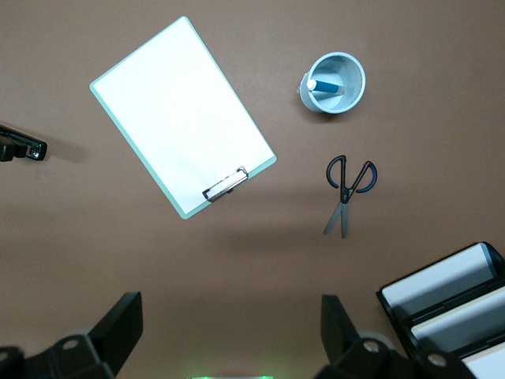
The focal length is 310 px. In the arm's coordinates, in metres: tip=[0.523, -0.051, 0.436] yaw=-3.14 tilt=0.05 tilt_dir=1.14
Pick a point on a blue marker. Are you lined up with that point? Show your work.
Blue marker: at (319, 86)
Spot straight below the gripper: (251, 186)
Gap right in the picture ≈ 0.111 m
Gap up in the picture ≈ 0.170 m
Picture right, in the arm's axes = (cos(yaw), sin(yaw)) = (cos(-3.14), sin(-3.14)) = (-1.000, -0.002)
Picture up, in the arm's axes = (-sin(yaw), cos(yaw)) = (0.002, -1.000)
Move = gap right × picture right + gap up × picture up = 0.111 × (-1.000, -0.002) + 0.170 × (0.002, -1.000) = (-0.111, -0.170) m
New position = tip + move = (0.523, -0.051) + (-0.111, -0.170) = (0.412, -0.221) m
Distance to move = √((-0.111)² + (-0.170)²) = 0.203 m
Lined up (within 0.02 m)? 0.203 ≥ 0.02, so no
